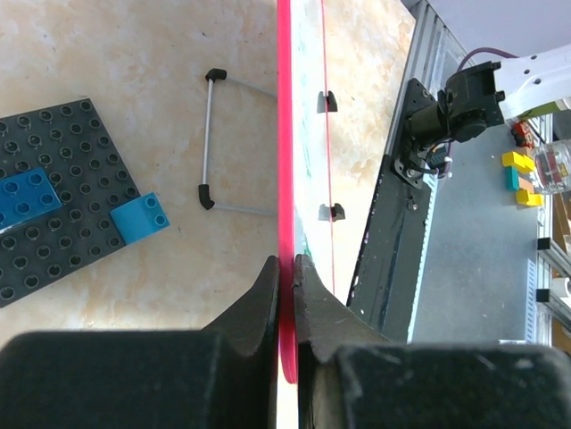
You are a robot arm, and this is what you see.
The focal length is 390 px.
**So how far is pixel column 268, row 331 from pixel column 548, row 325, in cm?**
The vector from pixel column 268, row 331 to pixel column 548, row 325 has a length of 93.5cm.

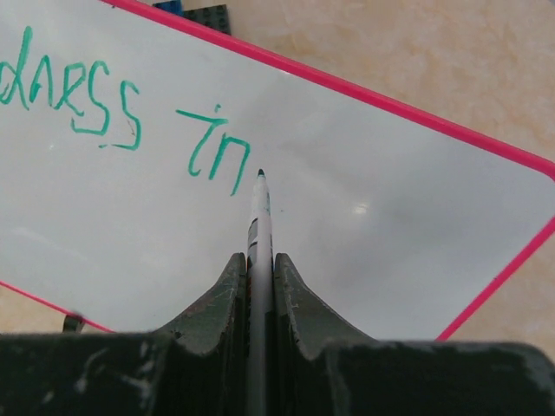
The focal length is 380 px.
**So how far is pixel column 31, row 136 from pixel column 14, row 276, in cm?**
The vector from pixel column 31, row 136 to pixel column 14, row 276 has a length of 18.0cm.

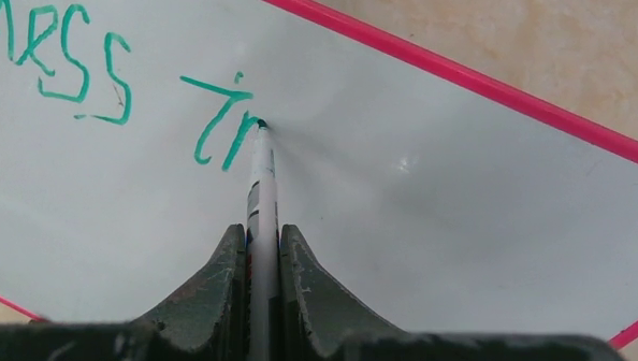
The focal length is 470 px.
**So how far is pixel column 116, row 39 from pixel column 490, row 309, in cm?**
The vector from pixel column 116, row 39 to pixel column 490, row 309 has a length of 19.0cm.

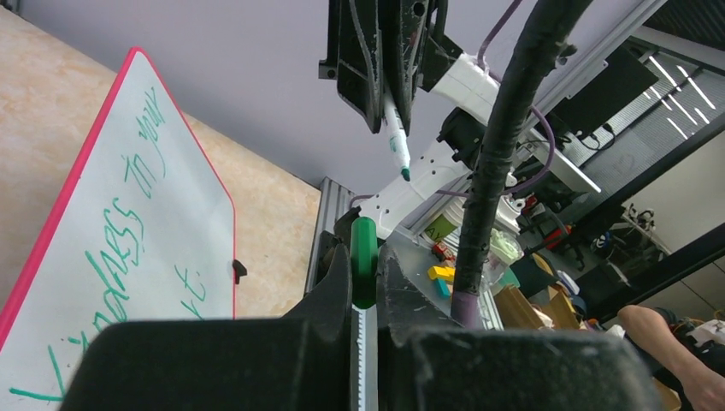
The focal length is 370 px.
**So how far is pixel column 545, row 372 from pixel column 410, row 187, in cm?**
The vector from pixel column 545, row 372 to pixel column 410, row 187 has a length of 60.0cm.

